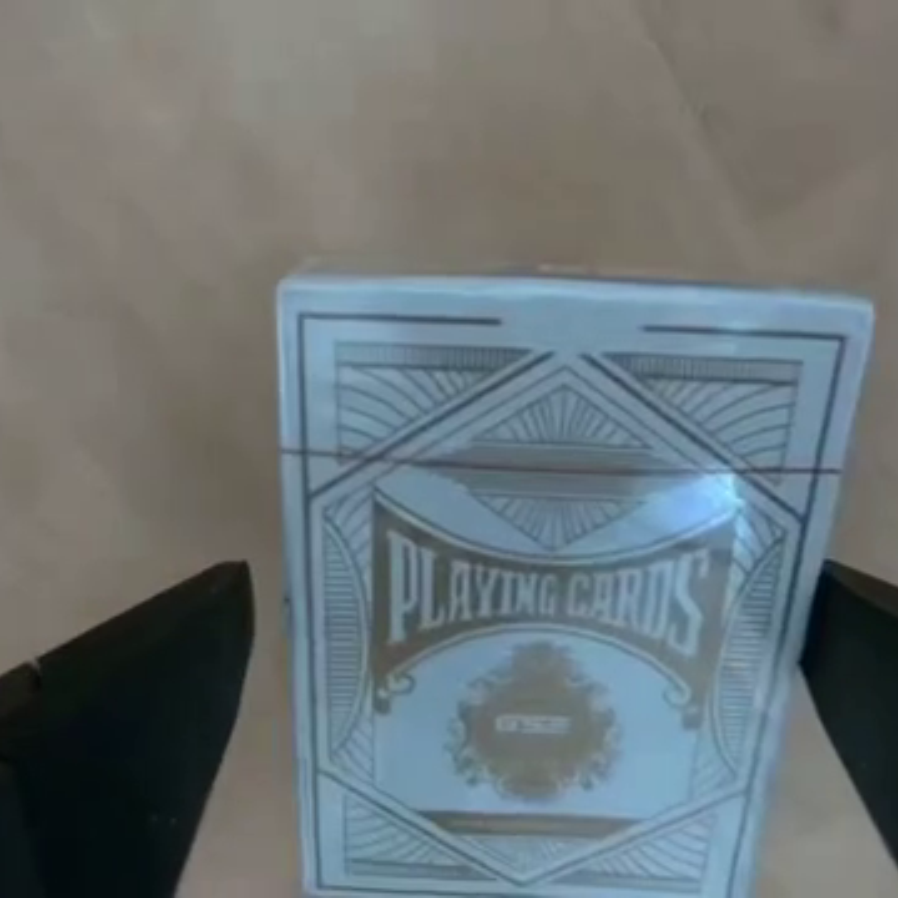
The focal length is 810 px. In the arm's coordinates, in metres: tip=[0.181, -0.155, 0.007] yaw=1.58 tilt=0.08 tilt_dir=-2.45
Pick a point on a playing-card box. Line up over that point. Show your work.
Playing-card box: at (567, 587)
Where the gripper would land: (519, 592)
Error right in the picture ≈ 0.004 m
Error up in the picture ≈ 0.009 m
Picture right, in the arm's axes = (cos(yaw), sin(yaw)) = (cos(1.58), sin(1.58)) = (-0.009, 1.000)
Picture up, in the arm's axes = (-sin(yaw), cos(yaw)) = (-1.000, -0.009)
Move = error right × picture right + error up × picture up = 0.004 × (-0.009, 1.000) + 0.009 × (-1.000, -0.009) = (-0.009, 0.004) m
Goal = tip + move = (0.181, -0.155) + (-0.009, 0.004) = (0.172, -0.151) m
Length of the move = √((-0.009)² + 0.004²) = 0.010 m
Lined up before the move (within 0.02 m)? 0.010 < 0.02, so yes
